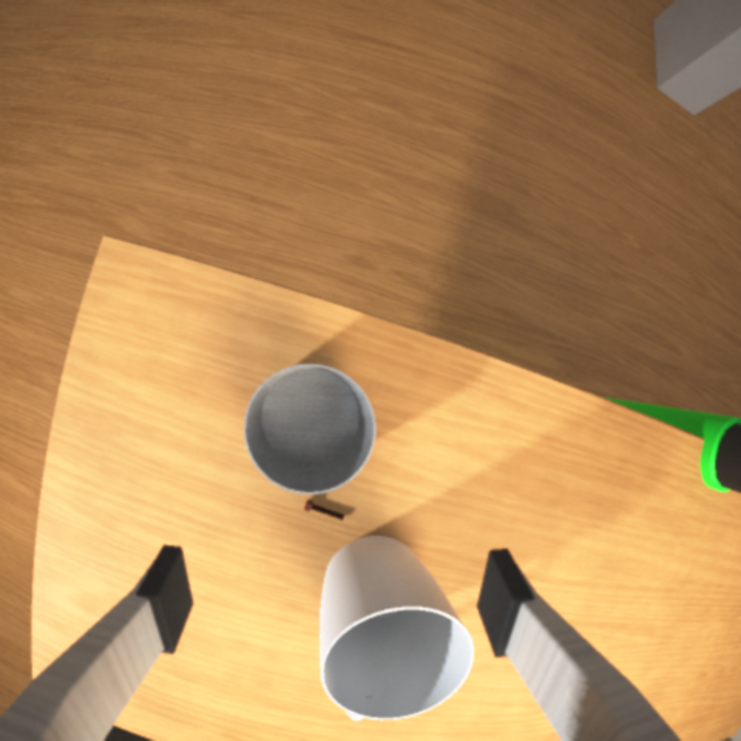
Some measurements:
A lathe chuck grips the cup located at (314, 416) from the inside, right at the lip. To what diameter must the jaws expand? roughly 8.6 centimetres
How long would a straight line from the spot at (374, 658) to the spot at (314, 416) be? roughly 21.0 centimetres
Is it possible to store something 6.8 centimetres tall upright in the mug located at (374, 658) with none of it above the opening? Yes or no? yes
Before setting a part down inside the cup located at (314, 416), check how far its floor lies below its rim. roughly 6.5 centimetres
